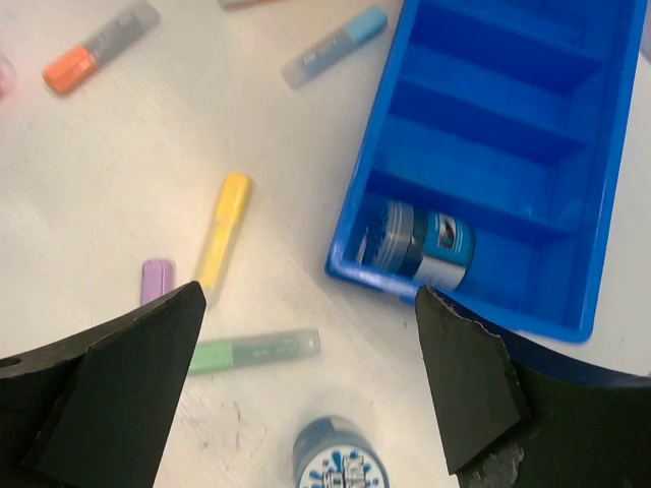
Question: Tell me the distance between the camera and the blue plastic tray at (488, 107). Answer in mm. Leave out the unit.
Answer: 336

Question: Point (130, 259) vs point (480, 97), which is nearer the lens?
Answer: point (130, 259)

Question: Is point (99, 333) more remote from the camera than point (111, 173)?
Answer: no

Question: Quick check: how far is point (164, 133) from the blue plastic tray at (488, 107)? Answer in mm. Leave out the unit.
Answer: 288

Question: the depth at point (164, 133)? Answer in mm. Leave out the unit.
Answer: 364

